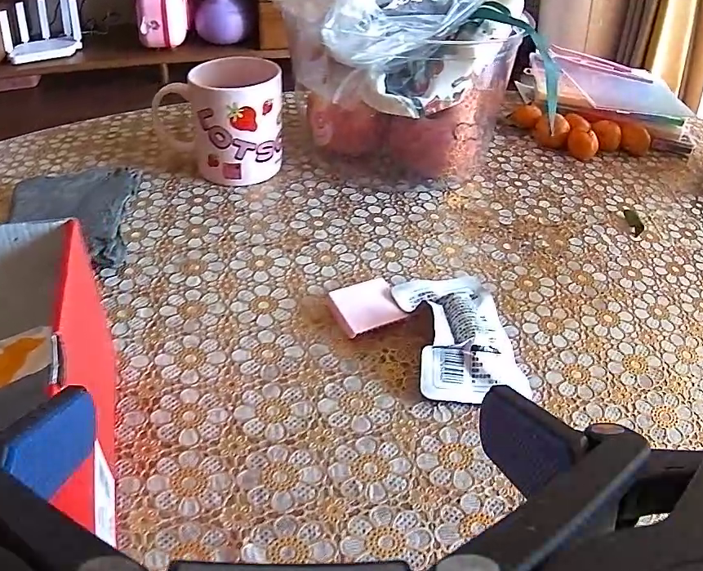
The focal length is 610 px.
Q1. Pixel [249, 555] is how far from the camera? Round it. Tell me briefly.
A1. The camera's distance to pixel [249, 555] comes out to 28 centimeters.

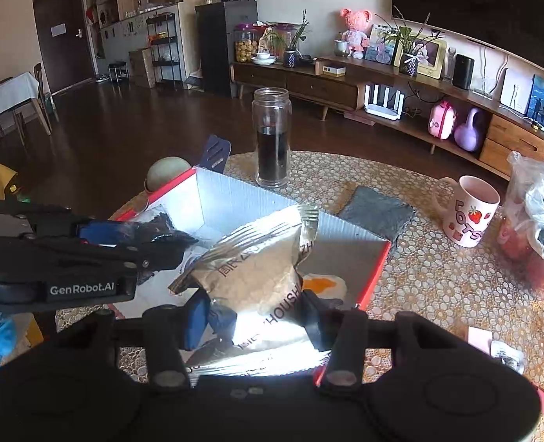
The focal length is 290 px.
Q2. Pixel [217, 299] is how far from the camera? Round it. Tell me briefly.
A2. The camera's distance to pixel [217, 299] comes out to 12 centimeters.

